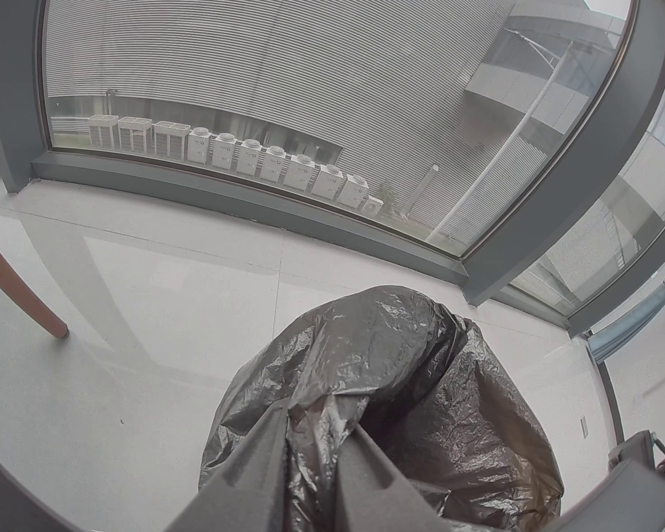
Q: is the spot at (97, 328) closer than 20in to the camera
(Y/N)
A: Y
Q: What is the depth value of the spot at (284, 151)?
A: 21.1in
Q: Please report the distance between the lens and the spot at (172, 321).
A: 12.2in
Q: Distance from camera to the spot at (277, 240): does it exceed 11in? (Y/N)
A: Y
Q: From the camera, how far is the spot at (200, 103)?
A: 16.4in
Q: Distance of the spot at (223, 241) relative to the spot at (277, 240)?
A: 5.1in
